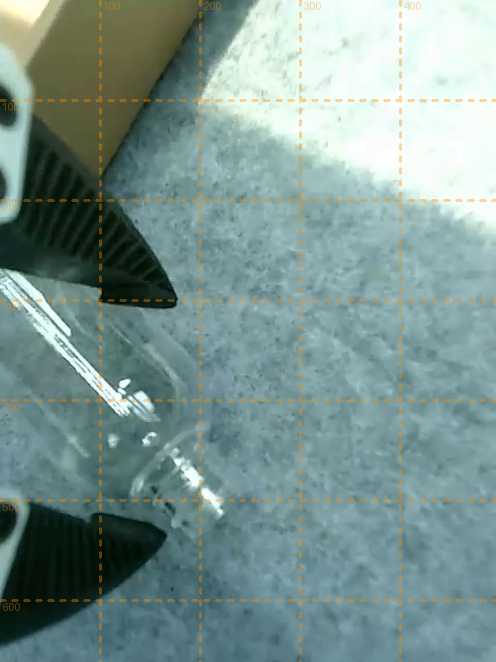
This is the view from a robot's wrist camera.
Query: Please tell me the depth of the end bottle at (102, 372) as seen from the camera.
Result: 145 mm.
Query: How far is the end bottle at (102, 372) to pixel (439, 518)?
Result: 102 mm.
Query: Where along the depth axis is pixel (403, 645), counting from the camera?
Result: 110 mm.
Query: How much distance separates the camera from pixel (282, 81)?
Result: 134 mm.
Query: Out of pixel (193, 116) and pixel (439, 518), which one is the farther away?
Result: Pixel (193, 116).
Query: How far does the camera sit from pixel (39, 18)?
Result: 109 mm.
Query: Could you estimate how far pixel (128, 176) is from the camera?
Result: 149 mm.
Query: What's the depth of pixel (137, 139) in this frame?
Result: 149 mm.
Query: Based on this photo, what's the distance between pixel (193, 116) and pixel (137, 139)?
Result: 20 mm.
